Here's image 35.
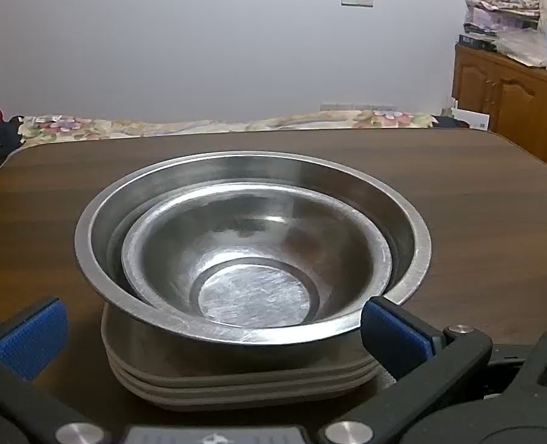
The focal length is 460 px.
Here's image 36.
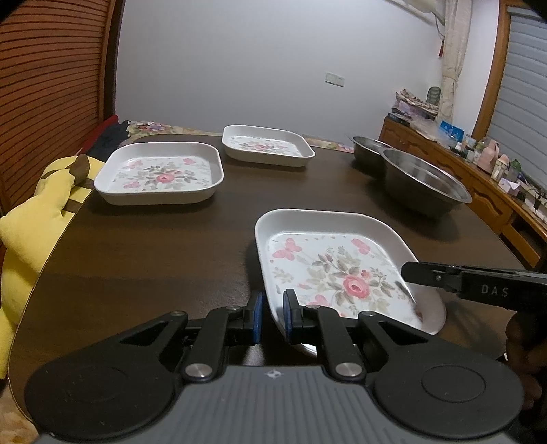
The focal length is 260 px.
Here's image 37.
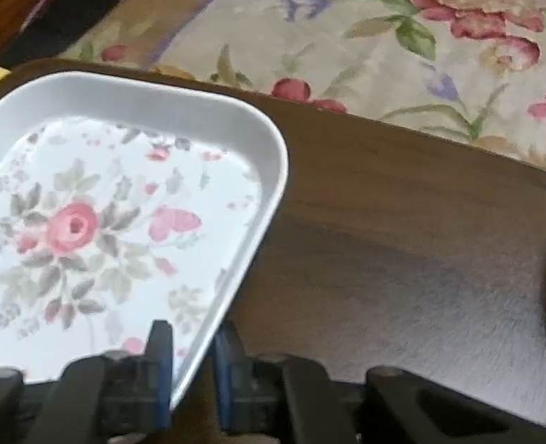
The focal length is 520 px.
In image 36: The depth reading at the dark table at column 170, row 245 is 0.20 m.
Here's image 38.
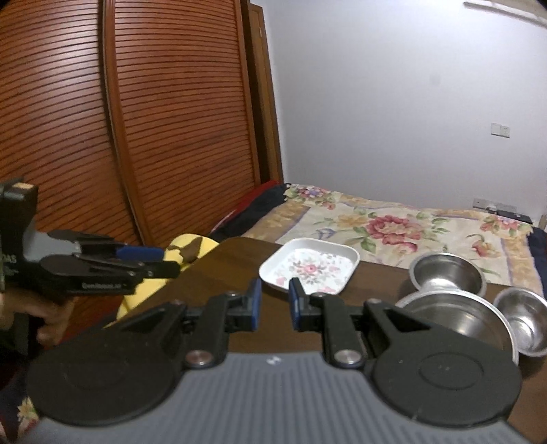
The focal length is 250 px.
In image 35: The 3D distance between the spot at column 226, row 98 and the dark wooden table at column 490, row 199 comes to 1.93 m.
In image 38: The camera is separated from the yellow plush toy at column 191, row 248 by 0.65 m.
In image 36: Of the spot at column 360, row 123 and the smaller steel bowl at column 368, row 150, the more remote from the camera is the spot at column 360, row 123.
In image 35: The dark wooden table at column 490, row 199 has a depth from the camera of 0.43 m.
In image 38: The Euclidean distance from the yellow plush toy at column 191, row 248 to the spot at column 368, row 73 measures 1.83 m.
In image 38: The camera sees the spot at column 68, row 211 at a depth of 0.61 m.
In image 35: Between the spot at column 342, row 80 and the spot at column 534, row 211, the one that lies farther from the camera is the spot at column 342, row 80.
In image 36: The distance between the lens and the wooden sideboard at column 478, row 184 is 1.15 m.
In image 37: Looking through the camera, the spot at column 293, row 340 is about 0.22 m away.
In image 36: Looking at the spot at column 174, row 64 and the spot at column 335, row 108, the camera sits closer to the spot at column 174, row 64.
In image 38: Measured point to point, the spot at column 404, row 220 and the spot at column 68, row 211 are 1.36 m apart.
